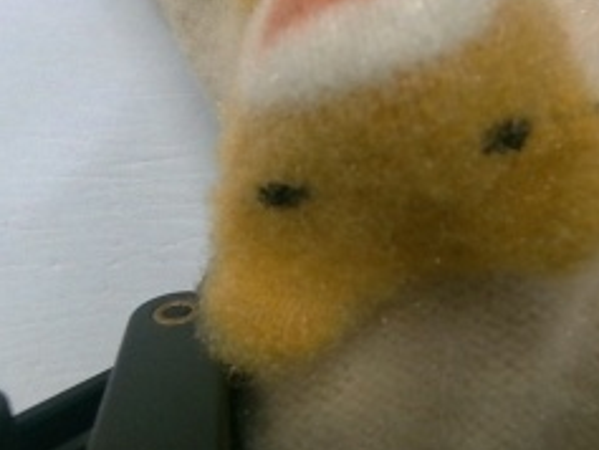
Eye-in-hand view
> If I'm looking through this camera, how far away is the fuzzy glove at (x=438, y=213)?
Maybe 5.7cm.
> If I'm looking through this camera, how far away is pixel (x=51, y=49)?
Maybe 13.0cm.
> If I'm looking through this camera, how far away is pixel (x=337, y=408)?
Maybe 6.5cm.
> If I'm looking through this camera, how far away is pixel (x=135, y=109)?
Maybe 12.5cm.
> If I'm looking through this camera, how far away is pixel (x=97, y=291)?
Maybe 11.6cm.
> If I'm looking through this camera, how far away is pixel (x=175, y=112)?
Maybe 12.4cm.
